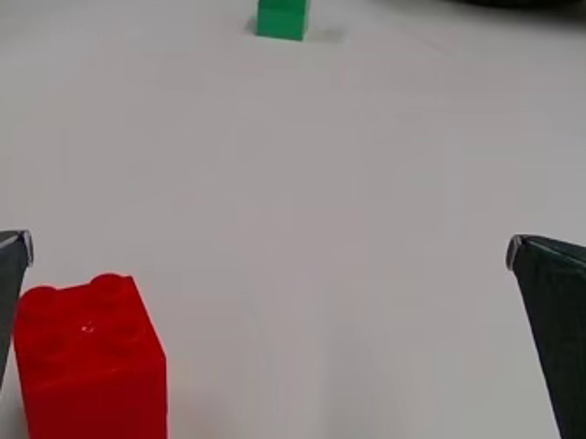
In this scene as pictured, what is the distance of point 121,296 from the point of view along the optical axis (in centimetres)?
16.2

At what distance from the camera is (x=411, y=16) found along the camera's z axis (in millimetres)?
519

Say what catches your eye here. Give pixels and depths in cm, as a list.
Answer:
- red cube [93, 385]: 14.4 cm

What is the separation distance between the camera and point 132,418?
0.154 meters

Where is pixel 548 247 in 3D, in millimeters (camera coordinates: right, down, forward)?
(33, 4, 94)

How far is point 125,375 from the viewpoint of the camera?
0.478 feet

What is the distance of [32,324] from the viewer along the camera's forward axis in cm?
15.1

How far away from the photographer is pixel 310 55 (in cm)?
42.9

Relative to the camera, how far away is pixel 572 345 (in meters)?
0.088

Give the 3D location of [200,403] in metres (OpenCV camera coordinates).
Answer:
(-0.025, 0.050, 0.186)

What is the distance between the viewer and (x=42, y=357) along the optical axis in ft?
0.473
